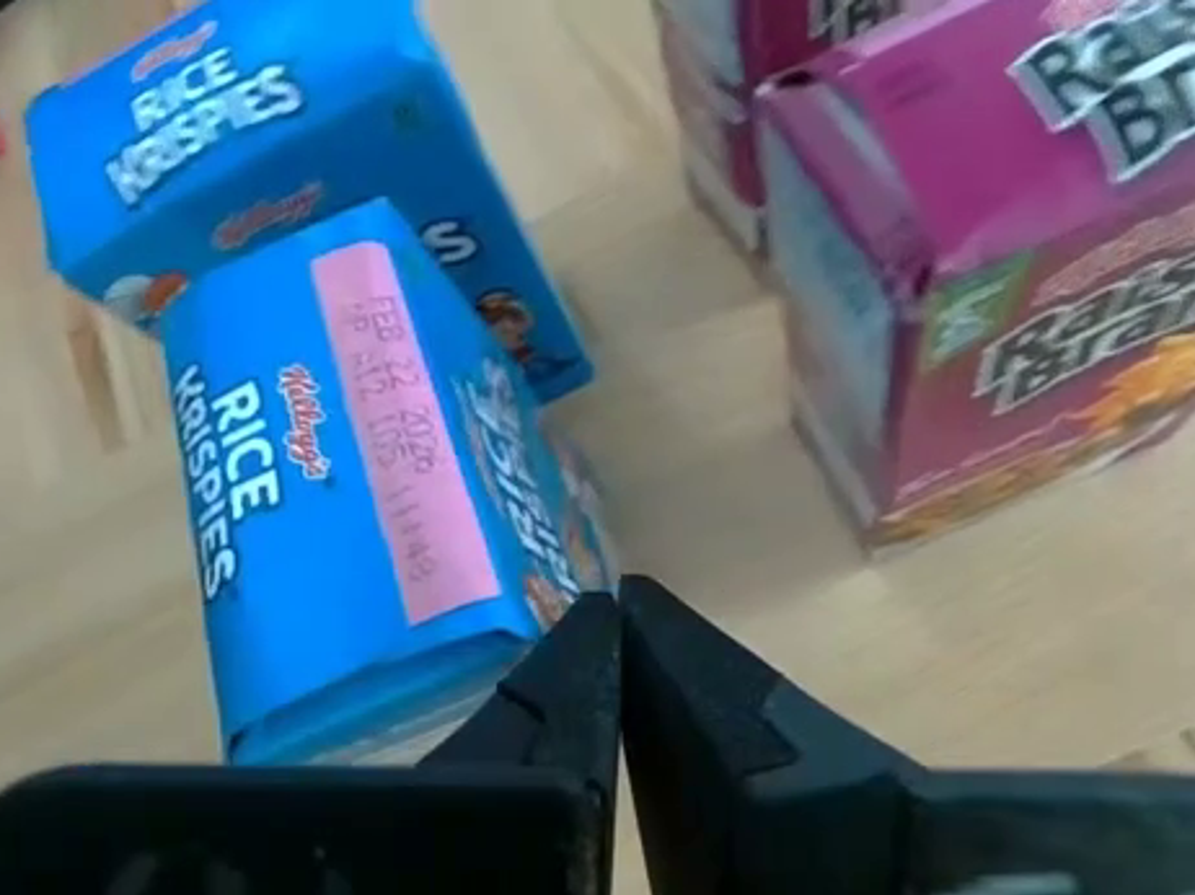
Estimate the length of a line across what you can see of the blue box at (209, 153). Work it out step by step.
True size ≈ 8.6 cm
Edges: (26, 121), (507, 206)
Size in the image = √((507 - 26)² + (206 - 121)²) = 488 px
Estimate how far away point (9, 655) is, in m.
0.27
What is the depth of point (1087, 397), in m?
0.14
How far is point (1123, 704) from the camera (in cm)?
17.8
